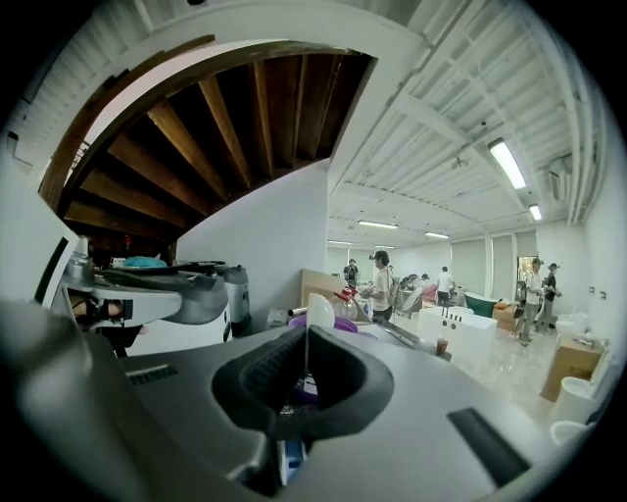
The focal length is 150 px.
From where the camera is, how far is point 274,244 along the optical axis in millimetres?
1581

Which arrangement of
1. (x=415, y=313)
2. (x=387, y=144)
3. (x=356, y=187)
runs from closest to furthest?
(x=387, y=144), (x=356, y=187), (x=415, y=313)

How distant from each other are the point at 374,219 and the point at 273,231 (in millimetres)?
3178

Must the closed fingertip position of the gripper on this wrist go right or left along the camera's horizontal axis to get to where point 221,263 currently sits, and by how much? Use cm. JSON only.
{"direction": "left", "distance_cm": 78.9}

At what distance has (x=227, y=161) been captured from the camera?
3.179ft

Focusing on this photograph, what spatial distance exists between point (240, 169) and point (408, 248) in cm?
554.4

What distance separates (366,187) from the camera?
94.98 inches

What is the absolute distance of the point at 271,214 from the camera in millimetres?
1572

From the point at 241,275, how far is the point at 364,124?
1641 mm

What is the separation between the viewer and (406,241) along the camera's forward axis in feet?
14.545

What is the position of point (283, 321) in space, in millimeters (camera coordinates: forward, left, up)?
(1133, 211, -541)

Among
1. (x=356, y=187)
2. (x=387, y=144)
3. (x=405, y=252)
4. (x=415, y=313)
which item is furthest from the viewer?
(x=405, y=252)

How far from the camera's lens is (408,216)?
133.63 inches

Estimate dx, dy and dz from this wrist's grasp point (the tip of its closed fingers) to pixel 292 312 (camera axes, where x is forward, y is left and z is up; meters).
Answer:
(0.660, 0.086, -0.260)

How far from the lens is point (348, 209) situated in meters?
3.469

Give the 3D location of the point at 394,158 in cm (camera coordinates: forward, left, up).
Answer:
(159.9, -111.7, 126.8)

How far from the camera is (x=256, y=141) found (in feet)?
3.157

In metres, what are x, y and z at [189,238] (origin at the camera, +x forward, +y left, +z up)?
(1.382, 1.337, 0.174)

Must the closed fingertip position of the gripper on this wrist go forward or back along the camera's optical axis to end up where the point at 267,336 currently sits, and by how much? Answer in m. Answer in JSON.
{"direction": "back", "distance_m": 0.021}

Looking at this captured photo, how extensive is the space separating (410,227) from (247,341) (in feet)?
16.043

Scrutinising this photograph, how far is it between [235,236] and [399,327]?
6.341 feet

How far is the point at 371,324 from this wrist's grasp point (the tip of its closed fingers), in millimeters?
785

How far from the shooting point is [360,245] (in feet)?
16.258

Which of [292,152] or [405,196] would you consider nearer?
[292,152]

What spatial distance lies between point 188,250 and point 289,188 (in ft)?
4.414

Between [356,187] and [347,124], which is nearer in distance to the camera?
[347,124]

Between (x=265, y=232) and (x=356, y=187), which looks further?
(x=356, y=187)
